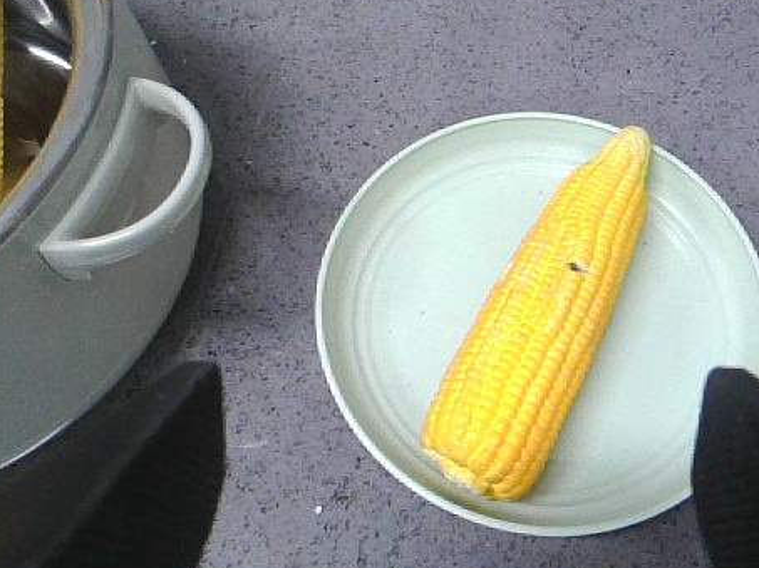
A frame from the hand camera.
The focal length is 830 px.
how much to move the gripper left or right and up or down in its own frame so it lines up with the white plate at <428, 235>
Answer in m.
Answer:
The in-plane displacement from the gripper axis to the white plate at <428, 235> amounts to 0.016 m left and 0.078 m down.
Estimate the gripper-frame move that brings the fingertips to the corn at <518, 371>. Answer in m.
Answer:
Using the gripper's own axes, the move from the fingertips to the corn at <518, 371> is 0.021 m right, 0.098 m down and 0.174 m forward.
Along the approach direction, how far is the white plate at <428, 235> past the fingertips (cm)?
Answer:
Around 26.3 cm forward.
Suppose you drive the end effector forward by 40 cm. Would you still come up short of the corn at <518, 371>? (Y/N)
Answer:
N
